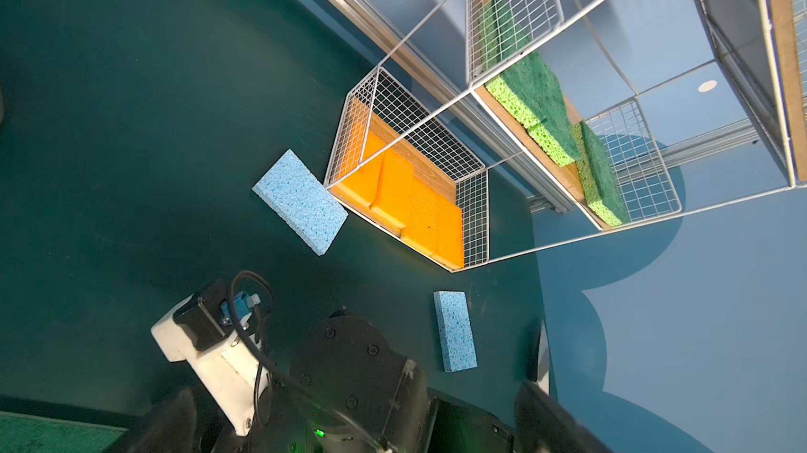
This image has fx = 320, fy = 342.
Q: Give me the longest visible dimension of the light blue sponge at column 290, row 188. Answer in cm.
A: Roughly 11.4 cm
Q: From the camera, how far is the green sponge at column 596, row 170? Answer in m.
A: Roughly 0.377 m
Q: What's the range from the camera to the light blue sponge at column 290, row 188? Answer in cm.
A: Roughly 39.4 cm
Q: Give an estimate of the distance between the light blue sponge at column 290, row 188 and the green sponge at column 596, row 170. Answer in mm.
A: Roughly 366 mm
